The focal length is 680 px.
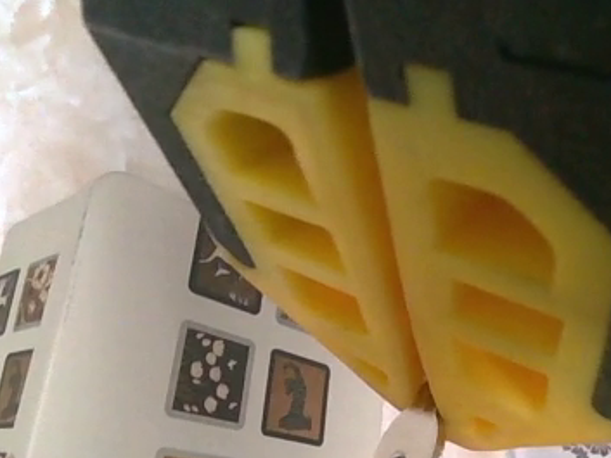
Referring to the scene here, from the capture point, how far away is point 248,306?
0.305 m

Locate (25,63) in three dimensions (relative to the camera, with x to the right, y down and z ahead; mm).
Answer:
(-135, -80, 351)

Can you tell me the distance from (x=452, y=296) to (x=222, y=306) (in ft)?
0.787

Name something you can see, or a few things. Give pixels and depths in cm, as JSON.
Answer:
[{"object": "thin silver key", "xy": [411, 453], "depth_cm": 8.5}, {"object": "cream box", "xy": [104, 343], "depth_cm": 25.5}]

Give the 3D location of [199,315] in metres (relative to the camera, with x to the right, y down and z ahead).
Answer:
(-0.043, 0.036, 0.286)

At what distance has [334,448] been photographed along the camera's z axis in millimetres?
322

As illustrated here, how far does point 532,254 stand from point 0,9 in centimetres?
35.3

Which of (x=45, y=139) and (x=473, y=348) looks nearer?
(x=473, y=348)

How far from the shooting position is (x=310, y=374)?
32.2 cm

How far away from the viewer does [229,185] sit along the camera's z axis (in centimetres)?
7.0

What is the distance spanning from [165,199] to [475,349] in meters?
0.231

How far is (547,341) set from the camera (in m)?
0.059

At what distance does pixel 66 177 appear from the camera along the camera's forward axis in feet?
1.155

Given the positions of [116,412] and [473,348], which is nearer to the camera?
[473,348]

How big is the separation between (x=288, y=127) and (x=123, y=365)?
0.723 ft

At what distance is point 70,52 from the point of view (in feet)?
1.211

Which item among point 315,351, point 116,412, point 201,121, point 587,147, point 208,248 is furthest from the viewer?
point 315,351

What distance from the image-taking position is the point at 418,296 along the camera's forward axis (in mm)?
65
